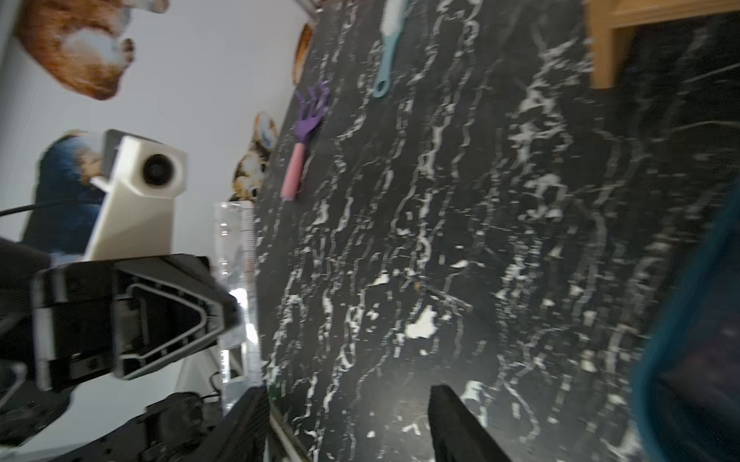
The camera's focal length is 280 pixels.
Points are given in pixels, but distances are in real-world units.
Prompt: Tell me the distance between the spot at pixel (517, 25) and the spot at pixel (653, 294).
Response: approximately 11.2 inches

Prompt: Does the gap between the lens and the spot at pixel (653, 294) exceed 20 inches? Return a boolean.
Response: false

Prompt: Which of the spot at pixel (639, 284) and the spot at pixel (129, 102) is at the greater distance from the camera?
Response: the spot at pixel (129, 102)

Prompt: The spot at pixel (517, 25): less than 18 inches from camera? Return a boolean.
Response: true

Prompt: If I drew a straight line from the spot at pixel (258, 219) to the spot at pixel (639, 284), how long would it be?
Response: approximately 22.9 inches

